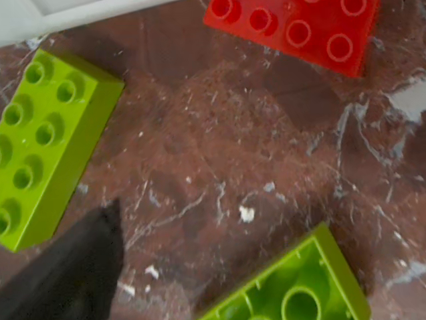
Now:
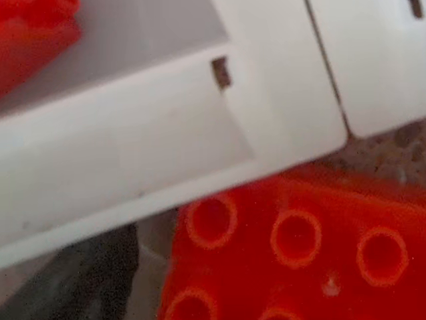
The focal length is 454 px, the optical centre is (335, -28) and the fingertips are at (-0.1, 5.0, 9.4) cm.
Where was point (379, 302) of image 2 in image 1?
[308, 9]
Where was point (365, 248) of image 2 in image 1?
out of view
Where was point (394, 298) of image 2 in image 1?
[316, 9]
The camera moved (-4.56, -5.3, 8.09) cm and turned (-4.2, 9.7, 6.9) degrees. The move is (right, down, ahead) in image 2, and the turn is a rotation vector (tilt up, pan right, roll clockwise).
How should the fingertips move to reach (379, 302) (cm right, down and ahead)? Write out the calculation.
Match in image 1: (308, 9)
Lens distortion: small
Without the rotation = (308, 9) rotated by (4.2, -9.7, -6.9) degrees = (232, -16)
Parallax in y = -16 - 302 = -318 px
Pixels from centre = -16 - (-28) = 12 px
Depth = (focal length × move down - pixels from centre × move ahead) / parallax = (454 × (-5.3) - 12 × 8.09) / (-318) = (-2406.2 - 97.08) / (-318) = -2503.28 / (-318) = 7.9 cm
Right of the camera ≈ 0.8 cm
Down from the camera ≈ 5.4 cm
From the fingertips = (right, down, depth) - fingertips = (0.8, 5.4, 7.9) - (-0.1, 5.0, 9.4) = (0.9, 0.4, -1.5) cm
Between the fingers? yes
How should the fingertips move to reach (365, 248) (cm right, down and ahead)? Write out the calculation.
Match in image 1: out of view, so can't triangulate
Depth ≈ 8.9 cm
Right of the camera ≈ 0.6 cm
Down from the camera ≈ 5.1 cm
From the fingertips = (right, down, depth) - fingertips = (0.6, 5.1, 8.9) - (-0.1, 5.0, 9.4) = (0.7, 0.1, -0.5) cm
Between the fingers? yes
